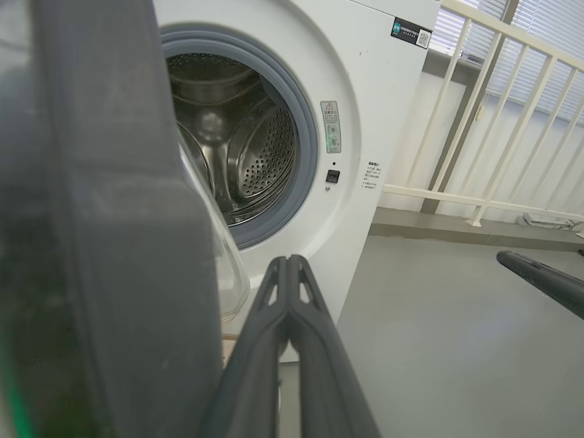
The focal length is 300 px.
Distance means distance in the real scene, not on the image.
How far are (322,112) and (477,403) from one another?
2.411ft

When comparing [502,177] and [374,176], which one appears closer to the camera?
[374,176]

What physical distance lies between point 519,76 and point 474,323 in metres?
1.053

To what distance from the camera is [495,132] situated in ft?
4.384

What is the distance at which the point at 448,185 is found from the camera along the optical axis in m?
1.482

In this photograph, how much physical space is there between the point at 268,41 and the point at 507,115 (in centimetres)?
136.0

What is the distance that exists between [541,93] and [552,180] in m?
0.477

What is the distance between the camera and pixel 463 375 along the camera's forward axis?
2.460 feet

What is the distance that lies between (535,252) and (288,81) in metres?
1.498

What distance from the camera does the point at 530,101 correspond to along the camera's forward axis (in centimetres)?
122.8

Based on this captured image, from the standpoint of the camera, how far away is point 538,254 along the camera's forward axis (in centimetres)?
134.9

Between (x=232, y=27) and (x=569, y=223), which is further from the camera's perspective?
(x=569, y=223)

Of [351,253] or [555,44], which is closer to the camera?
[351,253]

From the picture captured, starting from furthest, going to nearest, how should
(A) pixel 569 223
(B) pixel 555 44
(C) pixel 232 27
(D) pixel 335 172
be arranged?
(A) pixel 569 223
(B) pixel 555 44
(D) pixel 335 172
(C) pixel 232 27

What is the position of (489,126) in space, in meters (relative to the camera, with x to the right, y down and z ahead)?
(0.869, -0.406, 1.302)

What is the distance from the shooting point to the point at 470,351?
0.827m

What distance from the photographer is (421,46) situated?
419 mm

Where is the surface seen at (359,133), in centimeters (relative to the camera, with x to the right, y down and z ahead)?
(10.4, -13.3, 46.7)

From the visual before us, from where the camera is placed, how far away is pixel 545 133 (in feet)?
4.328

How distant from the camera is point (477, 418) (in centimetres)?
65.0

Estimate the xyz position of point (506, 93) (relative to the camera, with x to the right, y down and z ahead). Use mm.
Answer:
(901, -526, 1229)

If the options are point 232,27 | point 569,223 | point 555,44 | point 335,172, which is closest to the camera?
point 232,27

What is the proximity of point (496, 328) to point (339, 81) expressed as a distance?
36.73 inches
